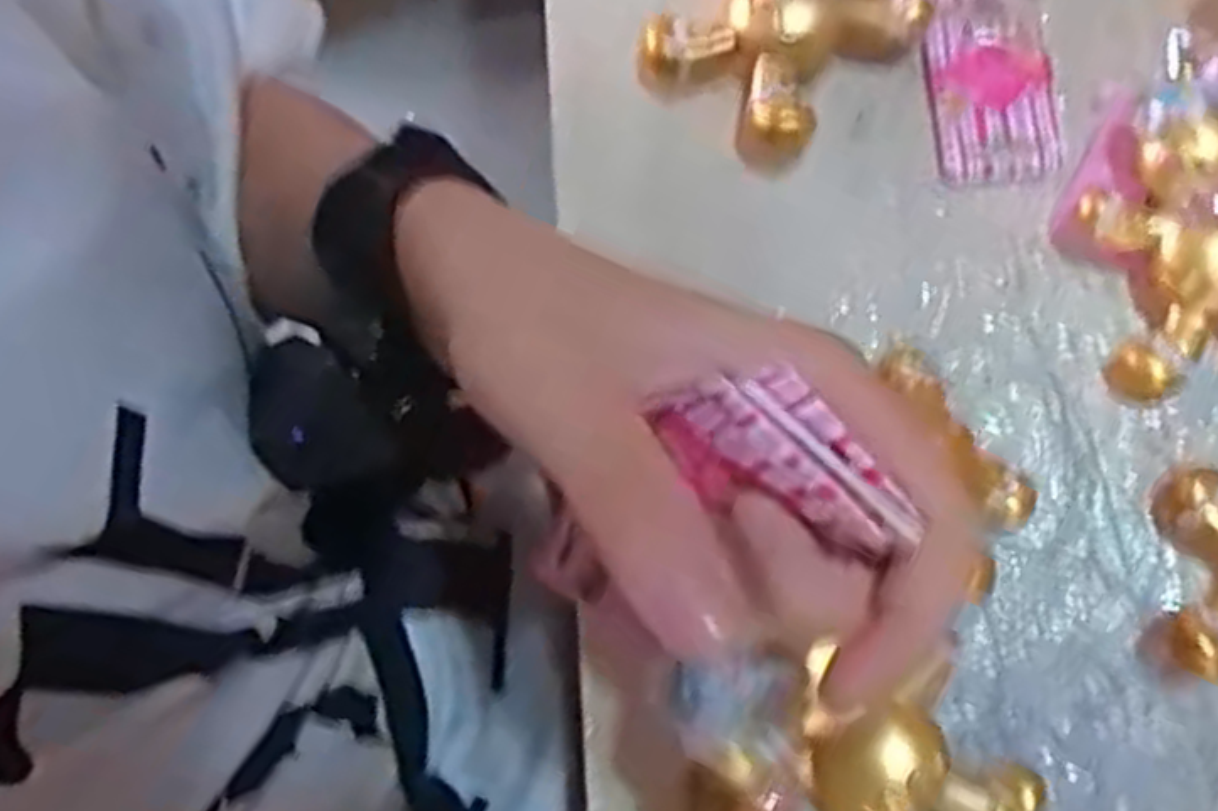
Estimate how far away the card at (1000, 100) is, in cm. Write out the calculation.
Opposite edges: (991, 17), (991, 186)
True span: about 6.2 cm
Apparent span = 186 - 17 = 169 px
Focal length: about 1220 px
Distance = focal length * true span / apparent span = 1220 * 6.2 / 169 = 44.8 cm
